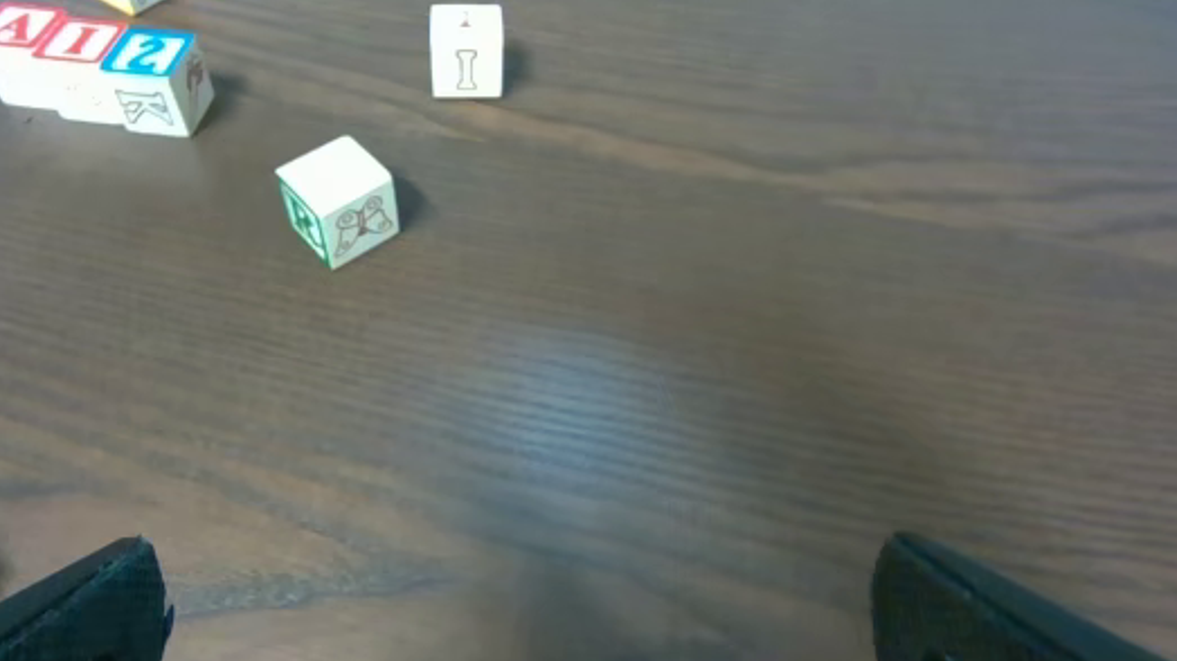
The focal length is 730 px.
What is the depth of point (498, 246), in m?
0.272
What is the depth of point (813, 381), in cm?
24.2
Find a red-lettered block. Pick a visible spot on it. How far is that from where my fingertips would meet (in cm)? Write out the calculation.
Where the fingertips would meet: at (504, 595), depth ≈ 9.5 cm
Red-lettered block: at (21, 23), depth ≈ 29.6 cm
Ahead = object depth − fingertip depth = 29.6 − 9.5 = 20.1 cm
Right of the fingertips ≈ -19.8 cm
Down from the fingertips ≈ -15.9 cm
Total distance = √(ahead² + right² + down²) = √(20.1² + (-19.8)² + (-15.9)²) = 32.4 cm
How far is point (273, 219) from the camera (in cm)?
27.8
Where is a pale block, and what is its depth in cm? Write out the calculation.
Location: (464, 25)
Edge pixels: (466, 5), (466, 97)
Span in pixels = 97 − 5 = 92 px
Physical span ≈ 3.8 cm
Distance = focal length × physical span / span in pixels = 730 × 3.8 / 92 = 30.2 cm
